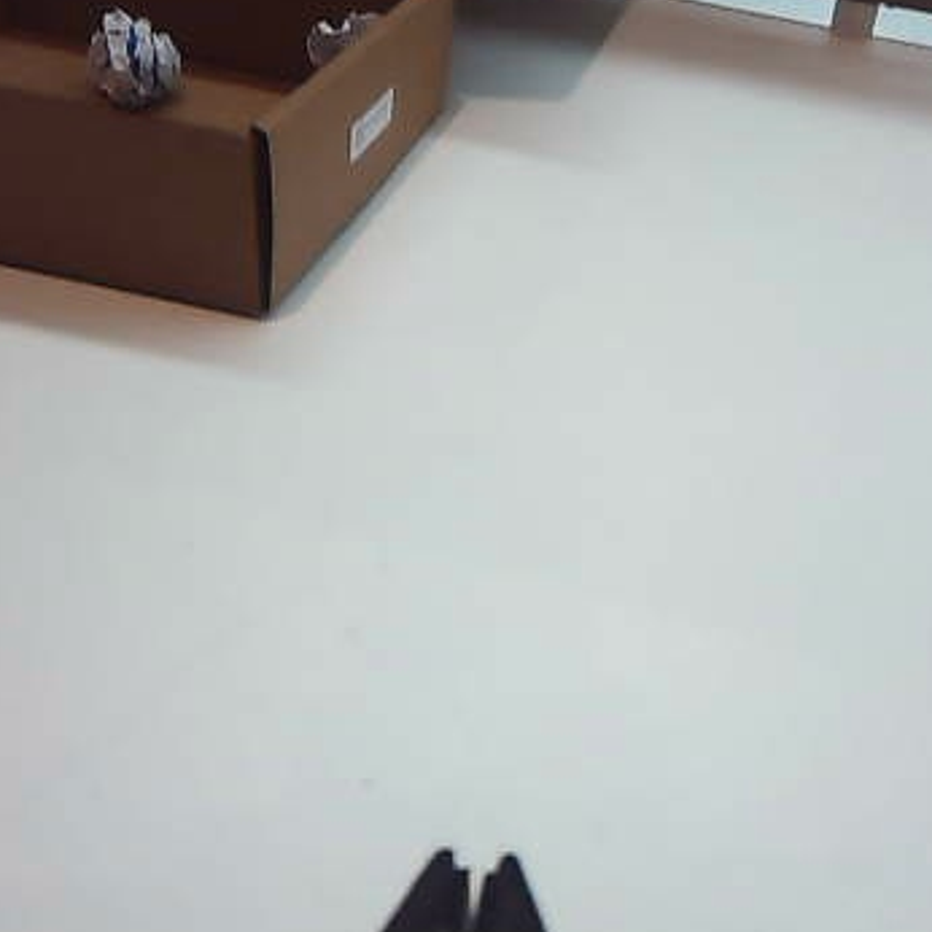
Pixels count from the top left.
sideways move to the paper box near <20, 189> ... left: 0.170 m
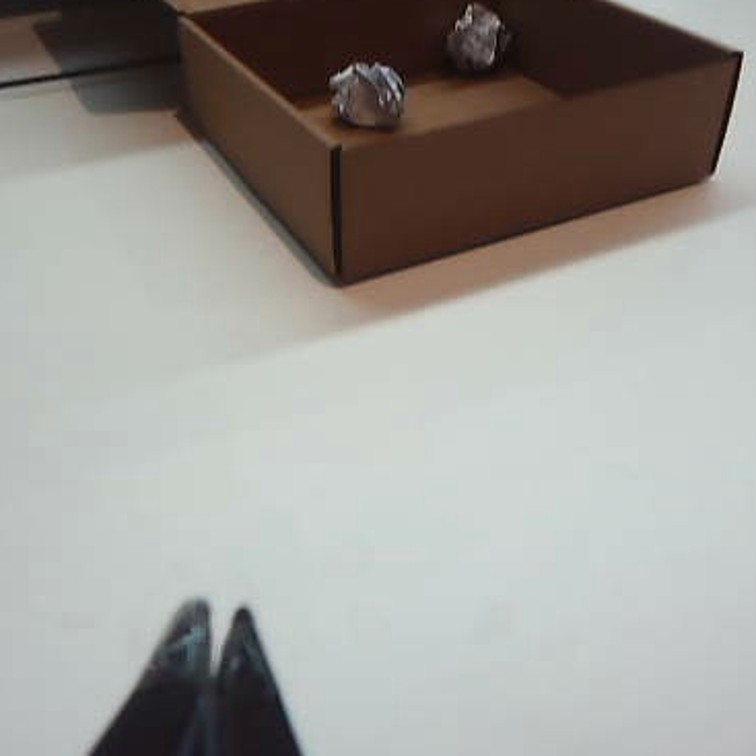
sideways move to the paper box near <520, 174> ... right: 0.096 m
